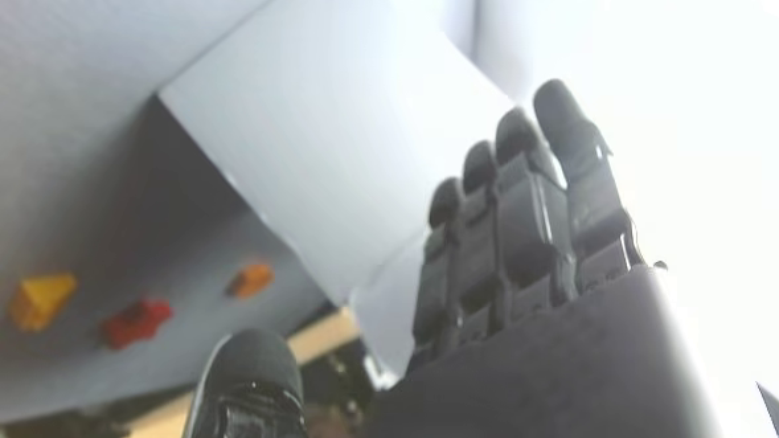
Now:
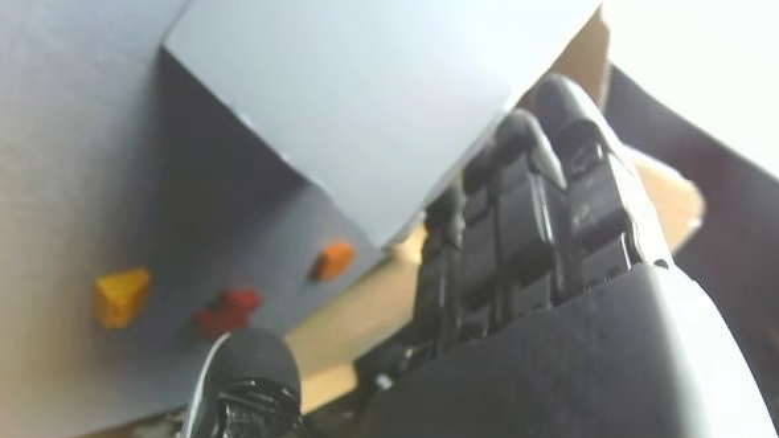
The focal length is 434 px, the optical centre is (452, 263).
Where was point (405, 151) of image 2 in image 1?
[367, 235]
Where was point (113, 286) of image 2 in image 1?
[39, 290]
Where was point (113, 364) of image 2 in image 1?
[7, 363]
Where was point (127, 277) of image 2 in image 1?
[55, 282]
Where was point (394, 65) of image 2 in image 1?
[368, 167]
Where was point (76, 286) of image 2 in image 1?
[0, 286]
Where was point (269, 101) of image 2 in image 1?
[254, 168]
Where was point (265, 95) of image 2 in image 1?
[251, 163]
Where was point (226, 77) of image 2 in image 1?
[217, 138]
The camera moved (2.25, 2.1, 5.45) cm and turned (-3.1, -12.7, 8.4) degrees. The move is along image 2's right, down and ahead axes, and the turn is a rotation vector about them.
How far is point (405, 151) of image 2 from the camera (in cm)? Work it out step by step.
In image 1: (367, 235)
Lens distortion: small
Without the rotation = (367, 235) rotated by (3.1, 12.7, -8.4) degrees = (459, 218)
Parallax in y = 218 − 151 = 67 px
Pixels from centre = 218 − 263 = -45 px
Depth = (focal length × move down − pixels from centre × move ahead) ÷ parallax = (434 × 2.1 − (-45) × 5.45) ÷ 67 = (911.4 − (-245.25)) ÷ 67 = 1156.65 ÷ 67 = 17.3 cm
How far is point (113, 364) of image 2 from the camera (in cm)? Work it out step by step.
In image 1: (7, 363)
Lens distortion: too large to triangulate
Depth by eye ≈ 35.7 cm
